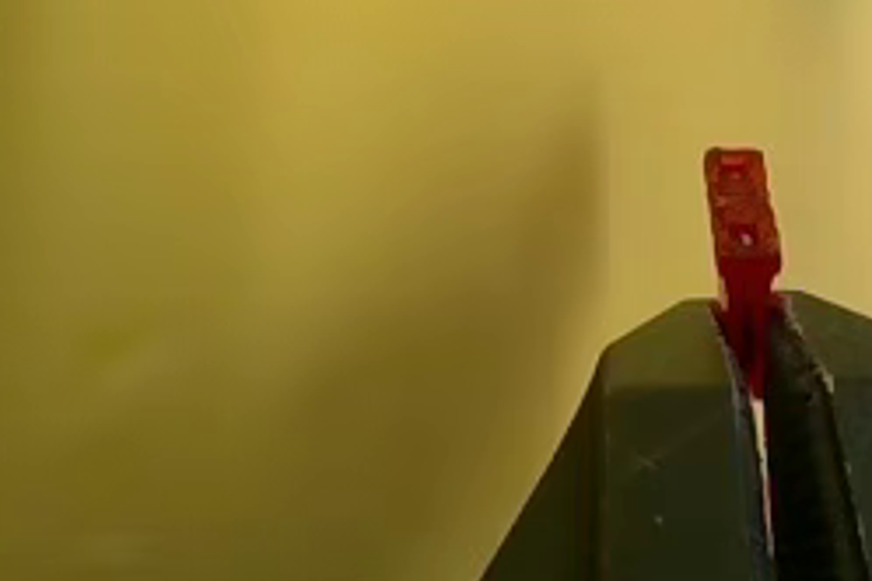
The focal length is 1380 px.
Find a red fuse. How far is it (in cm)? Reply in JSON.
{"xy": [744, 239], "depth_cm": 9.3}
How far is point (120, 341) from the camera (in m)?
0.076
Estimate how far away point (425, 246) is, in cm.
10.2
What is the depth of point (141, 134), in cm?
7.6
